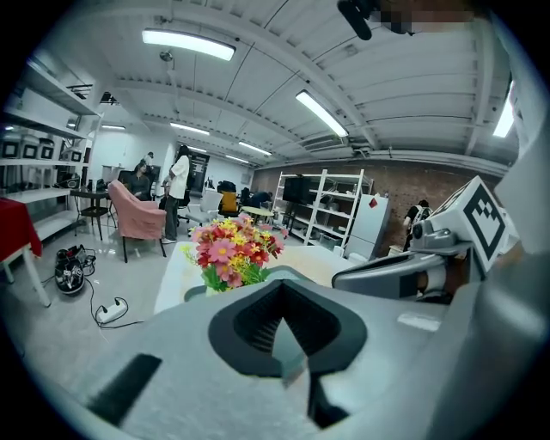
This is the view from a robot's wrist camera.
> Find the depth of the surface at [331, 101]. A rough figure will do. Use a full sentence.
The surface at [331, 101] has a depth from the camera of 1.7 m.
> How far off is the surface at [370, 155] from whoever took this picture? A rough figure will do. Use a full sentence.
Looking through the camera, the surface at [370, 155] is about 2.5 m away.
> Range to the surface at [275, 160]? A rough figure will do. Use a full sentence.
The distance between the lens and the surface at [275, 160] is 5.5 m.
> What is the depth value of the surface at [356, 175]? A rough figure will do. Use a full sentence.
The surface at [356, 175] lies at roughly 2.4 m from the camera.
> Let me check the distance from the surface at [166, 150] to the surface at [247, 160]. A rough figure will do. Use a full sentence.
Between the surface at [166, 150] and the surface at [247, 160], the distance is 3.5 m.
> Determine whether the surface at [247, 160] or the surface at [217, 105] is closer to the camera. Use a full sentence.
Weighing the surface at [247, 160] against the surface at [217, 105] for camera distance, the nearer is the surface at [217, 105].
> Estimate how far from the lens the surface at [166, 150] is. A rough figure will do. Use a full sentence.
From the viewpoint of this photo, the surface at [166, 150] is 3.9 m away.
